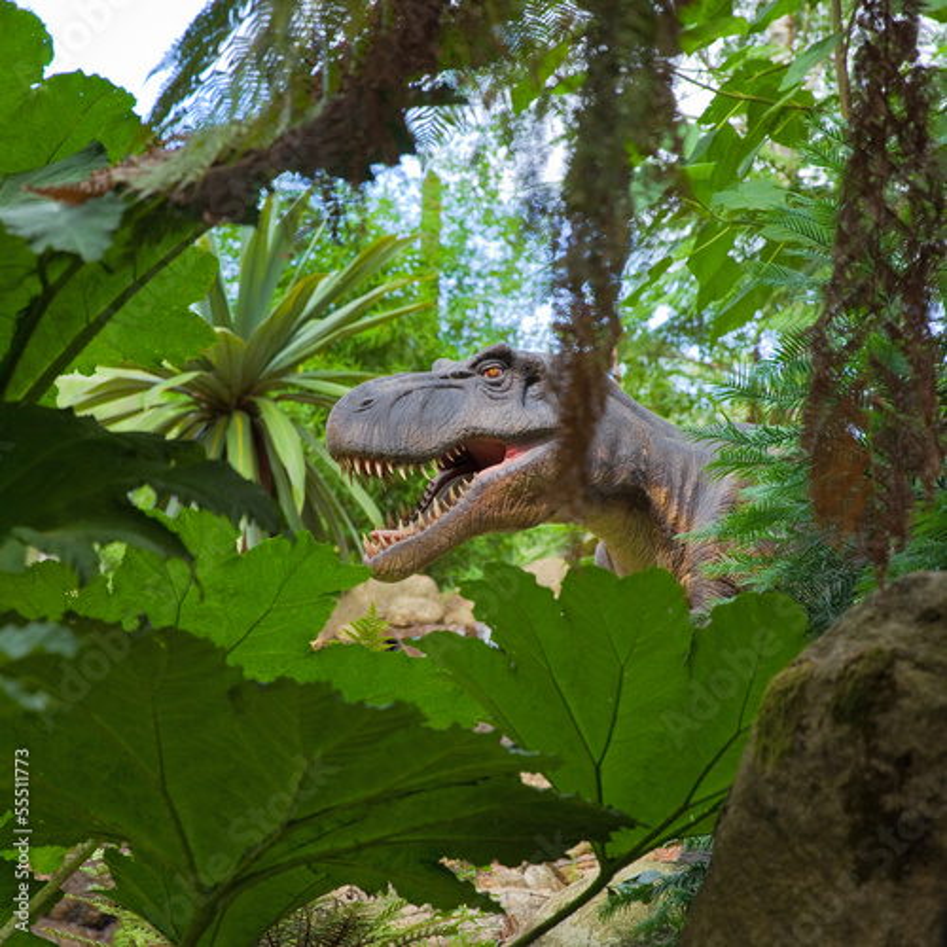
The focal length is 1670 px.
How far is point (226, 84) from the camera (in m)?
2.903
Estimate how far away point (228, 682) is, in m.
2.982
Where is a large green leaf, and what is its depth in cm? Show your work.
Position in the image: (250, 614)
Opposite edges: (0, 576), (478, 705)
Size in pixels = √((478 - 0)² + (705 - 576)²) = 495 px
Actual size ≈ 101.8 cm
Depth = focal length × actual size / size in pixels = 1670 × 101.8 / 495 = 343.4 cm
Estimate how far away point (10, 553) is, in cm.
281.3
